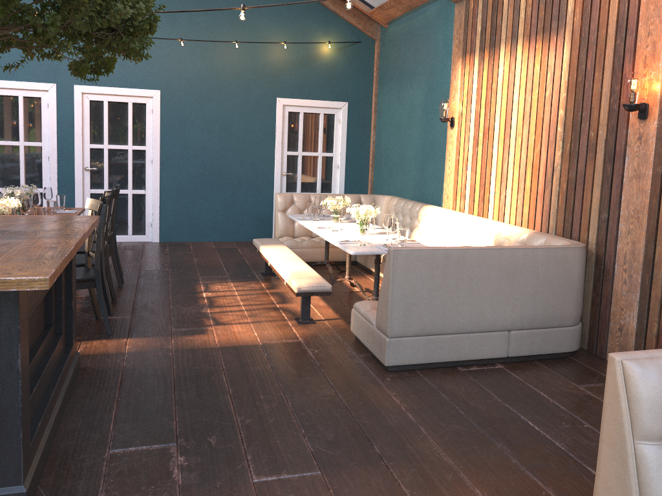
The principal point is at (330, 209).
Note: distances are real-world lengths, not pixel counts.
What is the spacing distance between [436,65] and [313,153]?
2608 mm

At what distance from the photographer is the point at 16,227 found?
3.18 m

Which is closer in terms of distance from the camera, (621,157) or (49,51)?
(49,51)

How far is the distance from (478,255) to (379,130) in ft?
17.1

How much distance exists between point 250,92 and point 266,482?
6.76 metres

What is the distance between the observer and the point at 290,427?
10.1 ft

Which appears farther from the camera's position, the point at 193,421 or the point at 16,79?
the point at 16,79

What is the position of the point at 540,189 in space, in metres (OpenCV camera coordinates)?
(1.85, -0.18, 5.04)

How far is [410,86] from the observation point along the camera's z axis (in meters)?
7.87

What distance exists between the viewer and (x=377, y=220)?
7.93m

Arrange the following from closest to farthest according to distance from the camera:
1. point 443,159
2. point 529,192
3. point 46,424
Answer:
point 46,424, point 529,192, point 443,159

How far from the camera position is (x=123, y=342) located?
4261 mm

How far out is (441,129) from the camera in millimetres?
6968

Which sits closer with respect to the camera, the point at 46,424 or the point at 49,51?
the point at 46,424

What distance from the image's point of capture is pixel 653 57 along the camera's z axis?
3912mm

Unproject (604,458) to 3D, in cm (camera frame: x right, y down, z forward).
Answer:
(94, 86, 196)

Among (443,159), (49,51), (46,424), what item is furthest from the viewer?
(443,159)

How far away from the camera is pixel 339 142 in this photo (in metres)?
9.08

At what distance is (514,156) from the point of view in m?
5.43

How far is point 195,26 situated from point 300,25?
1.56 m

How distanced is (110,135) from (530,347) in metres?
6.42

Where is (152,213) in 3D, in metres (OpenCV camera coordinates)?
(-2.63, 0.06, 8.40)

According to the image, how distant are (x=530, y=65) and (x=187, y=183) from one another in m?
5.20
